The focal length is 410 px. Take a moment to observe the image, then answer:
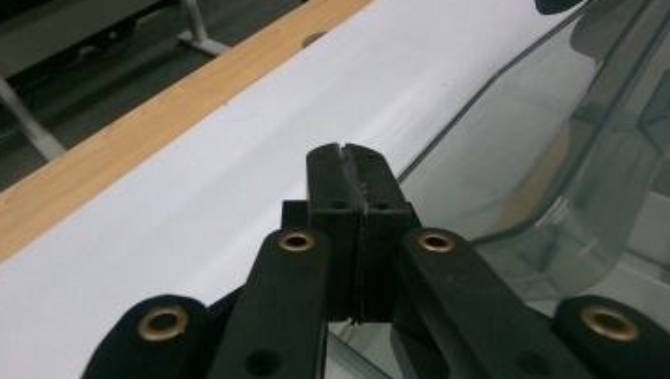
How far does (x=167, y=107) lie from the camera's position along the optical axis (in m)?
0.38

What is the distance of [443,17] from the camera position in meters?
0.42

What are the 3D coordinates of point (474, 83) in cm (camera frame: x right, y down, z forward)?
(11.4, -8.7, 34.0)

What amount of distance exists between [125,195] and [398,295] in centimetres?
25.3

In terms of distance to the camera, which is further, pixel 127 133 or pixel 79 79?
pixel 79 79

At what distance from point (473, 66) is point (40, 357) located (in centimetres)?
36.9

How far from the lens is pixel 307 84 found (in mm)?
354

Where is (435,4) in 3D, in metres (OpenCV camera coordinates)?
(0.106, -0.196, 0.437)

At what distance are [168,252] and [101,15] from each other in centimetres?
152.3

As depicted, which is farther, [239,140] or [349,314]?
[239,140]

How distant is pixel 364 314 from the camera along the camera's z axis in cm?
9.1

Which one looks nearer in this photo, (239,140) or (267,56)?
(239,140)

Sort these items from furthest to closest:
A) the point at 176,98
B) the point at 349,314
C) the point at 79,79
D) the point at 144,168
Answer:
the point at 79,79 → the point at 176,98 → the point at 144,168 → the point at 349,314

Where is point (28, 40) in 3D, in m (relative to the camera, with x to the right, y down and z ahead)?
(-1.004, -0.490, 1.273)

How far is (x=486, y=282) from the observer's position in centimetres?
6.7

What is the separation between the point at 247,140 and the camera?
0.31m

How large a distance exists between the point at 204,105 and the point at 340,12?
0.697 ft

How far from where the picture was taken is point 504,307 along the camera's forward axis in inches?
2.43

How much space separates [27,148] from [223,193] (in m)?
1.53

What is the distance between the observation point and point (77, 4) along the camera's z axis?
1329 mm

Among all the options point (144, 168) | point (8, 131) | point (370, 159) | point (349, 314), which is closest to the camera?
point (349, 314)

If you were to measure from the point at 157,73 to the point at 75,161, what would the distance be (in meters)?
1.50

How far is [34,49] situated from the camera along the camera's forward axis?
1301 mm
